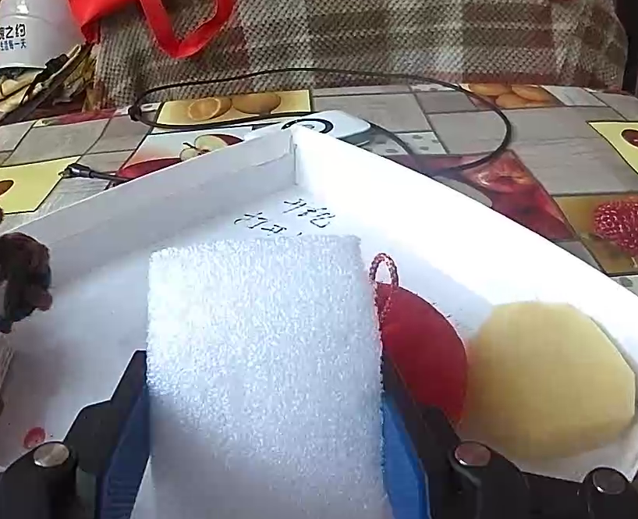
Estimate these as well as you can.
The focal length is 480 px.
Prompt: Is the white tray at [476, 245] further away from the camera than the table at [540, 131]?
Response: No

Prompt: Distance of the surface at [556, 264] from camera < 0.08m?
Response: No

Prompt: hey which is further back, the red ball at [423, 350] or the surface at [198, 67]
Response: surface at [198, 67]

Prompt: Is the surface at [88, 148] nearer the camera than the surface at [34, 328], or is it the reverse?
Response: surface at [34, 328]

